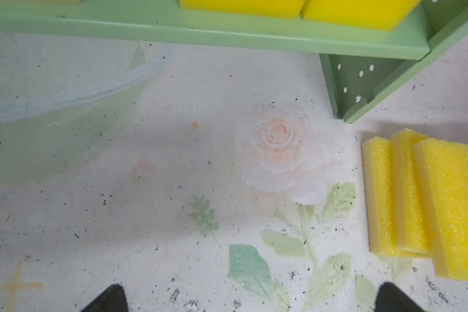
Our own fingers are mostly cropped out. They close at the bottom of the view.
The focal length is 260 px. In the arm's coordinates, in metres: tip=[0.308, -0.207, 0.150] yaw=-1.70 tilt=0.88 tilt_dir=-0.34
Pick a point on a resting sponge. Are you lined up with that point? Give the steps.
Resting sponge: pixel (377, 148)
Where the gripper would land if lowered vertically: (209, 282)
Error right in the picture ≈ 0.174 m
Error up in the picture ≈ 0.122 m
Picture right, in the arm's axes = (cos(yaw), sin(yaw)) = (cos(-1.70), sin(-1.70)) = (-0.129, -0.992)
Picture up, in the arm's axes = (-sin(yaw), cos(yaw)) = (0.992, -0.129)
Move = error right × picture right + error up × picture up = 0.174 × (-0.129, -0.992) + 0.122 × (0.992, -0.129) = (0.099, -0.188) m
Target = tip + move = (0.308, -0.207) + (0.099, -0.188) = (0.407, -0.395) m
Length of the move = √(0.099² + (-0.188)²) = 0.212 m
Lined up (within 0.02 m)? 0.212 ≥ 0.02, so no
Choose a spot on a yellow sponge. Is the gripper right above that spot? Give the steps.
Yellow sponge: pixel (464, 221)
Where the gripper would land if lowered vertically: (209, 282)
Error right in the picture ≈ 0.211 m
Error up in the picture ≈ 0.044 m
Picture right, in the arm's axes = (cos(yaw), sin(yaw)) = (cos(-1.70), sin(-1.70)) = (-0.129, -0.992)
Picture up, in the arm's axes = (-sin(yaw), cos(yaw)) = (0.992, -0.129)
Move = error right × picture right + error up × picture up = 0.211 × (-0.129, -0.992) + 0.044 × (0.992, -0.129) = (0.016, -0.215) m
Target = tip + move = (0.308, -0.207) + (0.016, -0.215) = (0.324, -0.422) m
Length of the move = √(0.016² + (-0.215)²) = 0.216 m
Lined up (within 0.02 m)? 0.216 ≥ 0.02, so no
